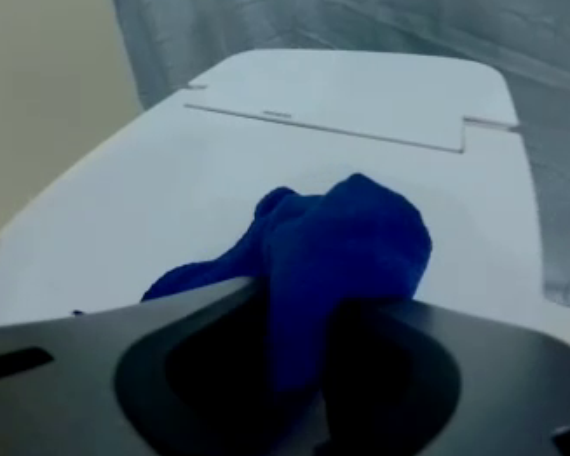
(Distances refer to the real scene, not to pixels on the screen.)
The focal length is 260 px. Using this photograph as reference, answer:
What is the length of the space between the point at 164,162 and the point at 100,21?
0.85 meters

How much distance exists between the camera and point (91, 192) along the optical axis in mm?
222

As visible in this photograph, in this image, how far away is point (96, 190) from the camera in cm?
22.2

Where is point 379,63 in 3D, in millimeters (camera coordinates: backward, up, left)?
(-268, 198, -119)

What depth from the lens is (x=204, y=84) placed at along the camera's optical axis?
0.32 m

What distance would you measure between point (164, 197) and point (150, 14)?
2.602 feet

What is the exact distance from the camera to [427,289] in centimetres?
12.9

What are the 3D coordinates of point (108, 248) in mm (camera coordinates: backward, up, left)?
(-181, -21, 129)

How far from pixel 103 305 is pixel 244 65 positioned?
343 mm

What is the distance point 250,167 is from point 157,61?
0.83m

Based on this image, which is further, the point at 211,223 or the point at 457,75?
the point at 457,75

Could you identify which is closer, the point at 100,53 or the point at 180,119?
the point at 180,119

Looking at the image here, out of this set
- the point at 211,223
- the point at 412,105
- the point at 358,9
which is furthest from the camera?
the point at 358,9

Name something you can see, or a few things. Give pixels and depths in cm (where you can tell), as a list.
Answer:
- cloth [333,246]
- lid [307,145]: 20.6 cm

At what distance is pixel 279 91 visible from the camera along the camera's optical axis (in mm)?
265

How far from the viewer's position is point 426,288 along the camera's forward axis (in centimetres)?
13.0

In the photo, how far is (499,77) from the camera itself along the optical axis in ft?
0.70

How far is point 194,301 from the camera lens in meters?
0.09
